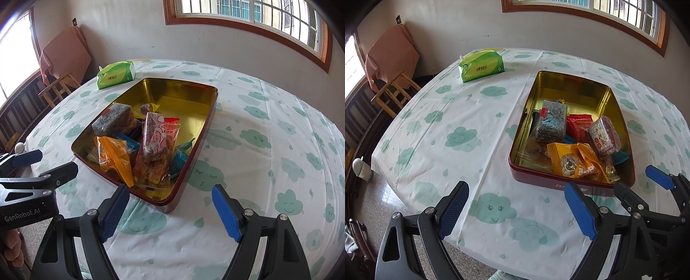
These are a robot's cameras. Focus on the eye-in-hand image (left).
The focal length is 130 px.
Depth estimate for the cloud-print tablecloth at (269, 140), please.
20.5 centimetres

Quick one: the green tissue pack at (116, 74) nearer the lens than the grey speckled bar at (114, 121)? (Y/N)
N

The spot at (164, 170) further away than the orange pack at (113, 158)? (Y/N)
Y

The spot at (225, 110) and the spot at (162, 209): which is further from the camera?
The spot at (225, 110)

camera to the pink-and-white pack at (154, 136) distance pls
14.2 centimetres

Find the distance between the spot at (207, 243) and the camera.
12.2 centimetres

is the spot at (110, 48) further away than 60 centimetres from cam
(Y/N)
Y

